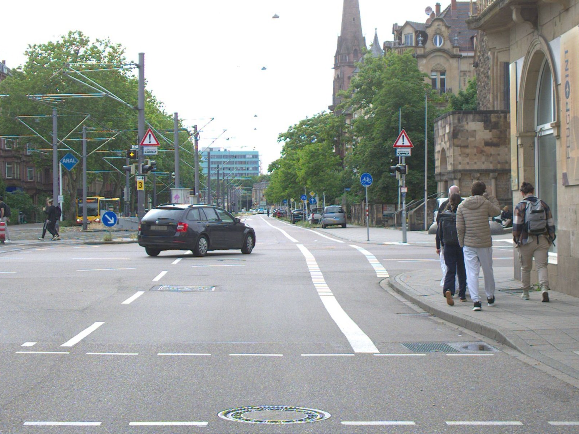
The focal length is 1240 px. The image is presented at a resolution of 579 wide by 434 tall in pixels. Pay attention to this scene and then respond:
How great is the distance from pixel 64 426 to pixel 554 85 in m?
14.4

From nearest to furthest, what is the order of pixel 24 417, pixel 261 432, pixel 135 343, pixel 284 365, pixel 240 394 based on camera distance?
pixel 261 432 < pixel 24 417 < pixel 240 394 < pixel 284 365 < pixel 135 343

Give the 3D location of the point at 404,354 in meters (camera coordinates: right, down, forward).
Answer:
(1.15, 1.38, 12.51)

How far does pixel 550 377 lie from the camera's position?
10.8m

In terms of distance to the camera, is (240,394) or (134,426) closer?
(134,426)

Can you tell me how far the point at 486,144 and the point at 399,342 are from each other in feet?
196

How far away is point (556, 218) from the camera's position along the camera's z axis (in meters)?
17.5

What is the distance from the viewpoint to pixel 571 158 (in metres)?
18.5

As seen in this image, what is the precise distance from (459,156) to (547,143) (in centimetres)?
5270

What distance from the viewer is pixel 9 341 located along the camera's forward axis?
13.3 m

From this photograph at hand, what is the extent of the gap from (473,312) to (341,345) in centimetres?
435

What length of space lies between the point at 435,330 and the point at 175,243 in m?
19.0

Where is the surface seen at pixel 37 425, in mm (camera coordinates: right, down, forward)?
(-1678, 1380, 8230)

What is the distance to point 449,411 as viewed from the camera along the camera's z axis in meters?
8.95

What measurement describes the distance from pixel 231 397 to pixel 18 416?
1.80m

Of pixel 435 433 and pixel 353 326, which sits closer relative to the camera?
pixel 435 433

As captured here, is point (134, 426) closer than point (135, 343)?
Yes

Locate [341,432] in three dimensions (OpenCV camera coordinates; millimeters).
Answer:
(332, 1386, 8024)

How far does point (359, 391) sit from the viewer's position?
983 centimetres

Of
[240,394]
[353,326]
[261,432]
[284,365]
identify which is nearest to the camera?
[261,432]

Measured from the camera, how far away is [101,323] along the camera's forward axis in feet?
51.1

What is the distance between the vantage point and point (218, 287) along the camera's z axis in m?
22.6

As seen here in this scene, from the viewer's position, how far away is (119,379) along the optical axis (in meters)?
10.4
